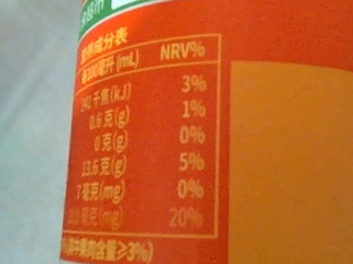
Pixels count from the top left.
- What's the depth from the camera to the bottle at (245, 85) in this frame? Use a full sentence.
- The picture puts the bottle at (245, 85) at a depth of 0.055 meters.
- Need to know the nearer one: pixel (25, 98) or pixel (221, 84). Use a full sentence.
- The nearer to the camera, of pixel (25, 98) and pixel (221, 84), is pixel (221, 84).
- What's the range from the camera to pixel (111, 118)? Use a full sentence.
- Measured from the camera, pixel (111, 118) is 0.062 meters away.
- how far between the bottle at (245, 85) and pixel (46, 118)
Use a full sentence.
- The estimated distance from pixel (46, 118) to the bottle at (245, 85) is 0.393 meters.
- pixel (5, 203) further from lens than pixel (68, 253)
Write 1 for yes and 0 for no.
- 1
